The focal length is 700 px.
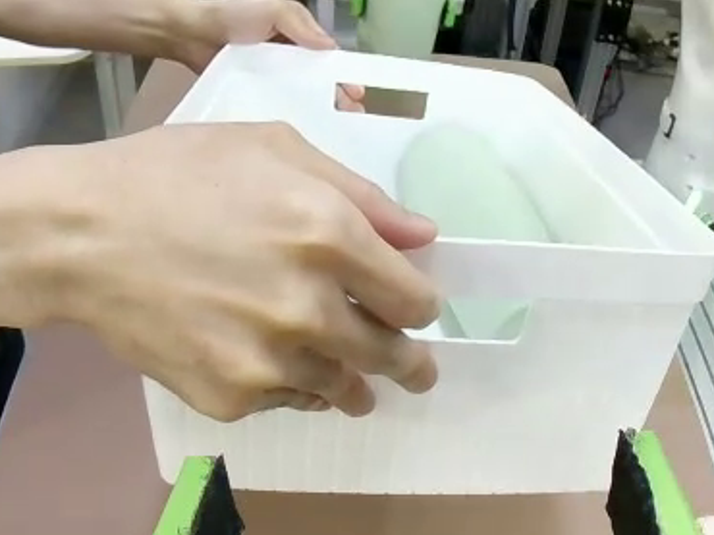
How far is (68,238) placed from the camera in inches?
7.78

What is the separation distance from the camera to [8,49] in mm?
1017

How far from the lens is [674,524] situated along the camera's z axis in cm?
10.2

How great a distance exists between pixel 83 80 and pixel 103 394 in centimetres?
252.0

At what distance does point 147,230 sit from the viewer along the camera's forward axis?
199 mm

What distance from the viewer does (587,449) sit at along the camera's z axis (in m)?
0.323

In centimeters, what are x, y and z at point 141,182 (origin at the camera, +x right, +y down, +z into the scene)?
(-6.4, -2.5, 20.2)

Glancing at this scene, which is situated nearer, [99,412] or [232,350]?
[232,350]

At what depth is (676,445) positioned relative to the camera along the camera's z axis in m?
0.546

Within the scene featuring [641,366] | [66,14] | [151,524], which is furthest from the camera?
[66,14]

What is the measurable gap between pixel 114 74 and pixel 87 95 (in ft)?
5.052

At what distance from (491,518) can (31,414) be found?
14.89 inches

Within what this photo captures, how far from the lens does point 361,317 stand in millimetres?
221

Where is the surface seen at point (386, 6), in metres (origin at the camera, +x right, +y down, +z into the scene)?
(0.026, -0.233, 0.596)

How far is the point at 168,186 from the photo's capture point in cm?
20.3

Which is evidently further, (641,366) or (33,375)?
(33,375)

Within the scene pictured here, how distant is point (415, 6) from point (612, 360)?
1.359 feet
